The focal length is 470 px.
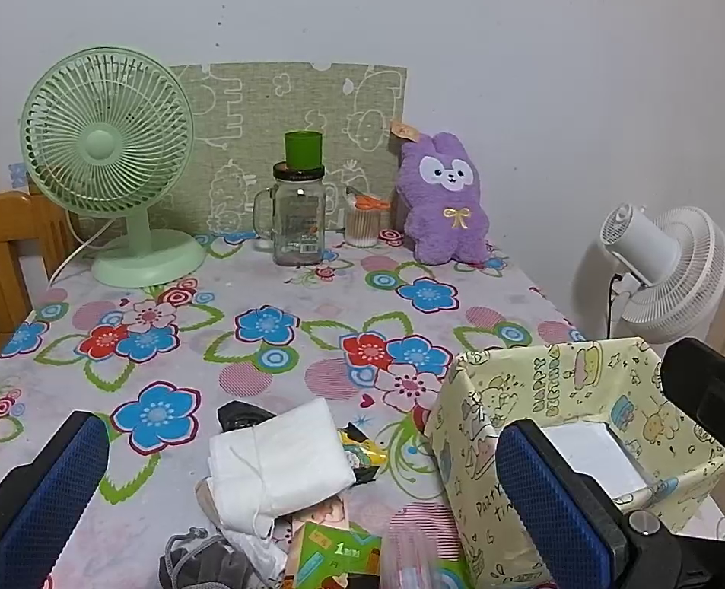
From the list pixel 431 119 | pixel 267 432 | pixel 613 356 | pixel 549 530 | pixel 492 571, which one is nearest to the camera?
pixel 549 530

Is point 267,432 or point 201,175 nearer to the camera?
point 267,432

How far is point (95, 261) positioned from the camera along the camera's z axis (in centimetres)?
60.8

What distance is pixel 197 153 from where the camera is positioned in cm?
69.5

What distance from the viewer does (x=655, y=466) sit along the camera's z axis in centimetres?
32.3

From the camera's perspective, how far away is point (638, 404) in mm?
357

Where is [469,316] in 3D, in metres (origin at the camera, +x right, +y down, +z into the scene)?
(0.135, 0.027, 0.578)

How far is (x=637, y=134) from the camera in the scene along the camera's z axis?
84.0 cm

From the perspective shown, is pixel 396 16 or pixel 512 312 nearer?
pixel 512 312

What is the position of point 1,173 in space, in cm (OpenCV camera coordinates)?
(-61.8, -21.0, 61.4)

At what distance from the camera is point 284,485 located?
10.60 inches

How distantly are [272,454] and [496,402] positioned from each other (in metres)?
0.18

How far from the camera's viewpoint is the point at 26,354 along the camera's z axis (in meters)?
0.43

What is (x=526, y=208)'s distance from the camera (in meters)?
0.87

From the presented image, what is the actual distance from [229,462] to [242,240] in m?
0.50

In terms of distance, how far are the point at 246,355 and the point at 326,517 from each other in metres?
0.22

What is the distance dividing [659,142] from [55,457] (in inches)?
44.86

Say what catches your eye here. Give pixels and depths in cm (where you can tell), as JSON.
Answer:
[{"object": "flowered tablecloth", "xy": [173, 352], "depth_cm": 47.1}, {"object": "green desk fan", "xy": [109, 170], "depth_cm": 46.5}, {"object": "white pack", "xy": [592, 455], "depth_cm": 36.5}, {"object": "purple plush rabbit", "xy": [443, 200], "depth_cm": 69.1}, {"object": "glass mug jar", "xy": [297, 215]}, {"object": "small toothpick jar", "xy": [364, 219], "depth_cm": 72.0}]
